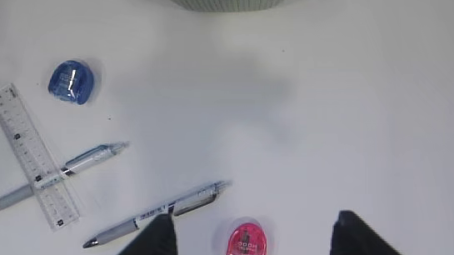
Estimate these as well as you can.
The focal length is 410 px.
If you convert top-origin pixel y to y-up coordinates using y' = height - y, which has the larger y', the blue-grey pen located at (202, 196) or the blue pencil sharpener located at (71, 83)? Answer: The blue pencil sharpener
Which horizontal direction in the camera image points from the blue-grey pen located at (202, 196) toward the blue pencil sharpener located at (71, 83): left or right? Answer: Left
Would moving the blue-grey pen located at (202, 196) rightward in the camera view bring it horizontally closer to the blue pencil sharpener located at (71, 83)? Answer: No
If the items were numbered upward starting from the bottom of the picture, which of the blue-grey pen located at (202, 196) or the blue pencil sharpener located at (71, 83) gets the smaller number? Answer: The blue-grey pen
